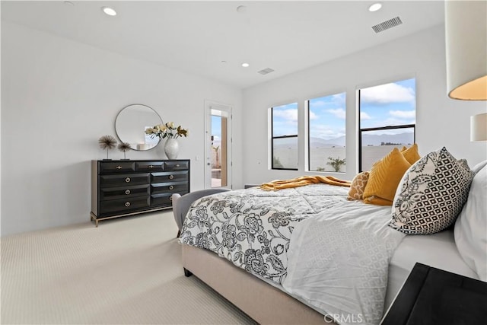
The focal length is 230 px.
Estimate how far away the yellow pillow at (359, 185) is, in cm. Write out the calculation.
Endpoints: (362, 171), (354, 200)
Actual size ≈ 25.0 cm
Size in the image = sqrt((362 - 354)^2 + (200 - 171)^2) = 30 px
Distance = focal length * actual size / size in the image = 230 * 25.0 / 30 = 191.7 cm
